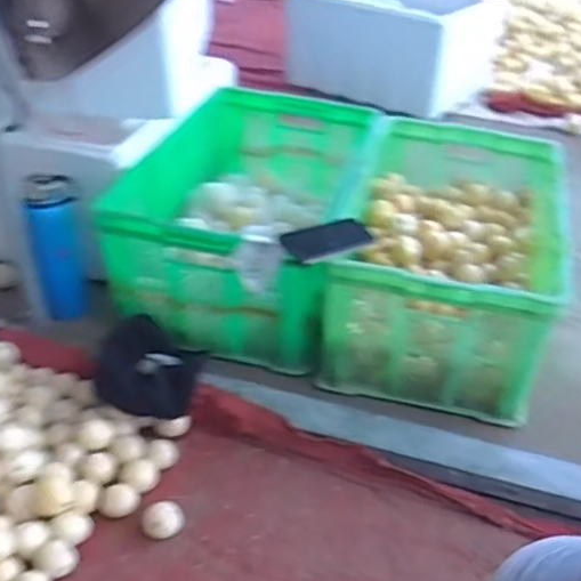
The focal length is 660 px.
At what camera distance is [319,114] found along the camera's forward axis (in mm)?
1519

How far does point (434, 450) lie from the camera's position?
1.021 metres

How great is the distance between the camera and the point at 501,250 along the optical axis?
1233 millimetres

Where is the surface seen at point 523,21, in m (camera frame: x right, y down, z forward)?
(0.878, -0.998, 2.564)

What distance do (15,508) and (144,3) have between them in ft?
2.634

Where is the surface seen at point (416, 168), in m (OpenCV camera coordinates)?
(0.282, -0.267, 1.500)

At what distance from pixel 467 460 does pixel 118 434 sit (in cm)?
55.0

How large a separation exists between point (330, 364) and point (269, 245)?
0.865ft

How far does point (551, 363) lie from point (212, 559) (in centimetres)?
71.3

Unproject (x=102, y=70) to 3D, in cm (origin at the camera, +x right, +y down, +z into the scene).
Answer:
(-31.0, -36.0, 119.3)

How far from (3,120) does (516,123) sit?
1.682 m

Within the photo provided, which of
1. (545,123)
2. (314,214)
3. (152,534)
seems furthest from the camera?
(545,123)

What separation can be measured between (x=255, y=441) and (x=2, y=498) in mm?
371

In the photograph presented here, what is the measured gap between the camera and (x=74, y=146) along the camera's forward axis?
119.4cm

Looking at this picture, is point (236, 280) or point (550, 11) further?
point (550, 11)

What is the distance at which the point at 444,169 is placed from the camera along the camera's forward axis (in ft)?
4.826

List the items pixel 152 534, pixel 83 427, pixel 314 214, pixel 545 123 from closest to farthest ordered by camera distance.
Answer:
pixel 152 534, pixel 83 427, pixel 314 214, pixel 545 123

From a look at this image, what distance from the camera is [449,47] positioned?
2513mm

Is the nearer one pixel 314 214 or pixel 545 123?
pixel 314 214

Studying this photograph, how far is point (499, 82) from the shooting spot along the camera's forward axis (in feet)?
7.702

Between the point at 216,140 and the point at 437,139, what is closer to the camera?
the point at 437,139

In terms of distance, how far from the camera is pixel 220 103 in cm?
161.0

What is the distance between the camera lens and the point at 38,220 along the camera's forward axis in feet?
3.949
